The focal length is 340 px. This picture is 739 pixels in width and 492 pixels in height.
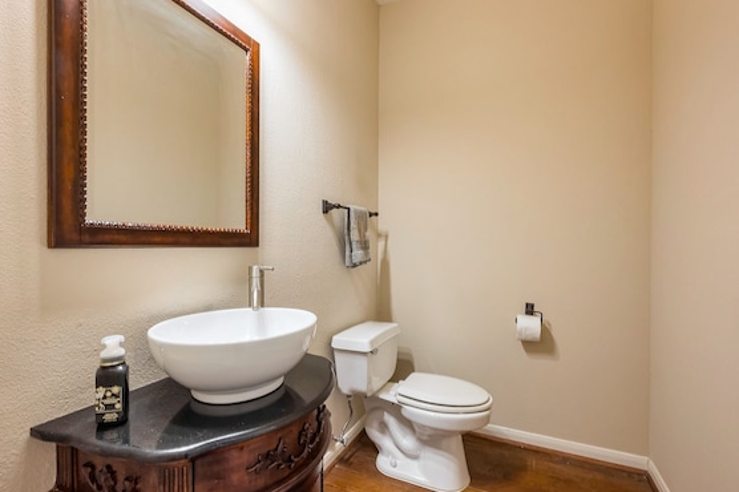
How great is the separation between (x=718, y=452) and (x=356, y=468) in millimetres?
1469

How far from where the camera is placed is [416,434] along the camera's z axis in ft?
5.51

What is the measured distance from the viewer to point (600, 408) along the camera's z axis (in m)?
1.78

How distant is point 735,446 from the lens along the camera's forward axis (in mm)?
1005

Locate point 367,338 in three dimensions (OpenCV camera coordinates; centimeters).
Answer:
(-1, 46, 168)

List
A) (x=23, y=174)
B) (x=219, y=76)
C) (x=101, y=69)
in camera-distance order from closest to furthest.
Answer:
(x=23, y=174) < (x=101, y=69) < (x=219, y=76)

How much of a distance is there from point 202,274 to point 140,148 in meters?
0.41

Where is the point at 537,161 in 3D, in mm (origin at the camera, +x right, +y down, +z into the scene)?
(950, -477, 1879)

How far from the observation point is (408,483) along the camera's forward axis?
1.64 meters

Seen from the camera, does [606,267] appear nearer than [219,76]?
No

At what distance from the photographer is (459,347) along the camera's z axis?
207cm

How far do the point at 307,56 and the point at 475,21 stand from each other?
113cm

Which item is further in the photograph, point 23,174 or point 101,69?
point 101,69

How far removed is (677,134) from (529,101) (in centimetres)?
72

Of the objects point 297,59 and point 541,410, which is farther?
point 541,410

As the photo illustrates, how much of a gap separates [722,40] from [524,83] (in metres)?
0.89

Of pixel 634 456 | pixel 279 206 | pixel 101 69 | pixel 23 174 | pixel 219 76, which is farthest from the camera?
pixel 634 456

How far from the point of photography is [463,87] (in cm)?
207

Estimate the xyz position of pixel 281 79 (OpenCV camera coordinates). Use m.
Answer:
(-0.37, -0.71, 1.44)

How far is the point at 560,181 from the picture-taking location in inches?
72.1

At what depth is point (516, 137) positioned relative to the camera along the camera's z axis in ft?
6.31

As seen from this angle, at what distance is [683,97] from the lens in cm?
136

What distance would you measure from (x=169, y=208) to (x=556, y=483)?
6.77 ft
